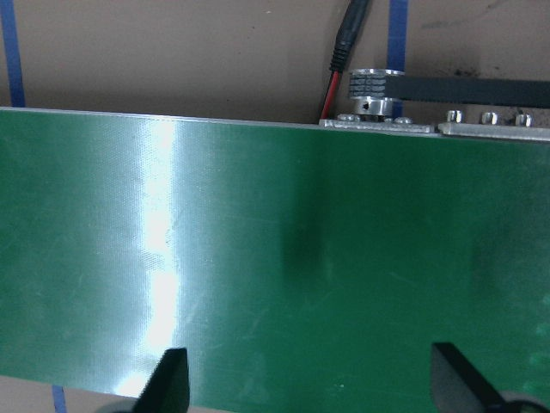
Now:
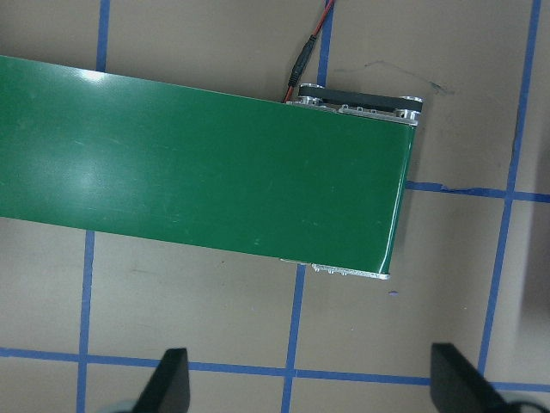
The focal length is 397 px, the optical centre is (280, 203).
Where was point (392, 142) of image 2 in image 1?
out of view
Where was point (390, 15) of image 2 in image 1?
out of view
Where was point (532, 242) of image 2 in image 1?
out of view
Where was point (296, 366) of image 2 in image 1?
out of view
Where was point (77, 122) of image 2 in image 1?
out of view
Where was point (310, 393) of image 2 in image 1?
out of view
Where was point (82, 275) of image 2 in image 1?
[52, 388]
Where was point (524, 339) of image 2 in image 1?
out of view
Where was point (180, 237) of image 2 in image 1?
hidden
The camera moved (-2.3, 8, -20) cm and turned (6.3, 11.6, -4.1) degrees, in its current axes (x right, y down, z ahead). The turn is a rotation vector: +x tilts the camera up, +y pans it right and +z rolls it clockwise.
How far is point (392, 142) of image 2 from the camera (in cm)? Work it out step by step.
Match in image 1: out of view, so can't triangulate
Depth ≈ 38.5 cm
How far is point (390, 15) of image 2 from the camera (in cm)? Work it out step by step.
Match in image 1: out of view, so can't triangulate
Depth ≈ 43.6 cm
